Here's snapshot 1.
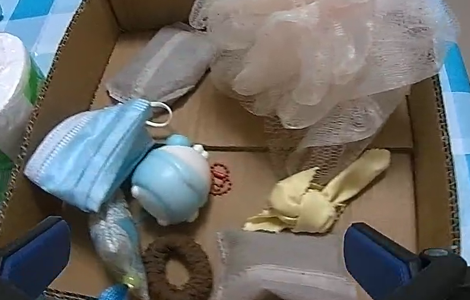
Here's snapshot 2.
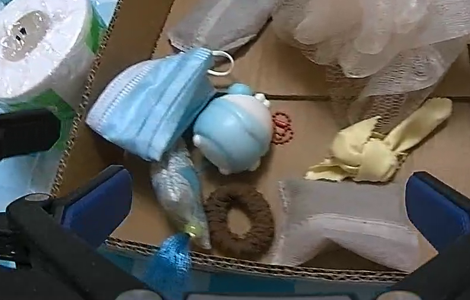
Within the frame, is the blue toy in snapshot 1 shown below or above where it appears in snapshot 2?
Below
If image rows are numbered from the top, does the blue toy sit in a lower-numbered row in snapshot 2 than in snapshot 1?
Yes
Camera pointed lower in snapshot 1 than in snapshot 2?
No
